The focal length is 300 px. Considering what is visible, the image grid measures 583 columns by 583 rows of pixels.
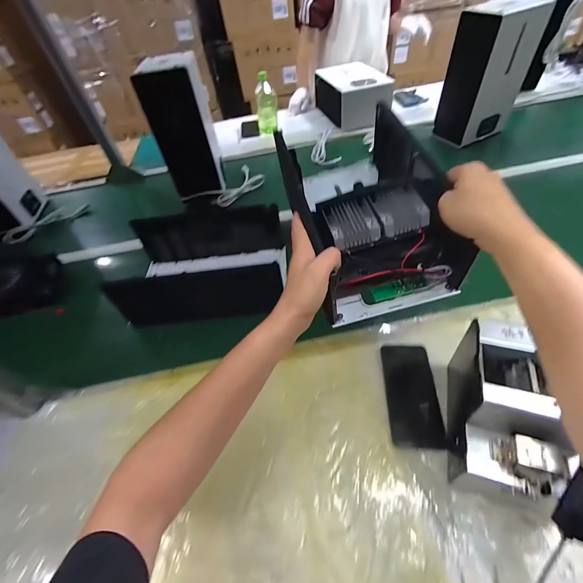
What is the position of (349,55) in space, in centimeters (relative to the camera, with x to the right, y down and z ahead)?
(24.6, -99.9, 128.4)

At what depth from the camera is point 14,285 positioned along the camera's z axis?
659 mm

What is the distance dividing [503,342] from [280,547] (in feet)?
1.23

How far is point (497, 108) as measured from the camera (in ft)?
3.19

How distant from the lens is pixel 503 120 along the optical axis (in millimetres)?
1007

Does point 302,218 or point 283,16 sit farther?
point 283,16

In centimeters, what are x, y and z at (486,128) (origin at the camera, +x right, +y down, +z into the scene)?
(64.9, -54.3, 101.1)

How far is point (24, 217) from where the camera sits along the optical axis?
0.92m

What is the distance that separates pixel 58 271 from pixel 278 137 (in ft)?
2.12

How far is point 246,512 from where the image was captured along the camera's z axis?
40.3 centimetres

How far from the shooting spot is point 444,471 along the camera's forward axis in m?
0.41

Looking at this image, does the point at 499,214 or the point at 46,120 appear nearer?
the point at 499,214

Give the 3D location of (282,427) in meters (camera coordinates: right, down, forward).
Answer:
(-0.014, 0.213, 0.474)

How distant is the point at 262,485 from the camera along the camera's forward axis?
1.397 feet

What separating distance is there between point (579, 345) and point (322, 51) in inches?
58.98

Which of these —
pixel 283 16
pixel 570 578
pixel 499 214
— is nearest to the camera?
pixel 499 214

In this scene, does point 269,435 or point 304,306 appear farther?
point 269,435

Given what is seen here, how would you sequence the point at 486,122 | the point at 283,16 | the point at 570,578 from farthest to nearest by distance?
the point at 283,16
the point at 486,122
the point at 570,578

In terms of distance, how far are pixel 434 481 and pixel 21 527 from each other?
0.57m

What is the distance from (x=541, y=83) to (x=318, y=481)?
67.44 inches

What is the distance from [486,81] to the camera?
88.9 centimetres

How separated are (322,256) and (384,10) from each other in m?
1.45

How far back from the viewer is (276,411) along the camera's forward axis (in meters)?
0.49
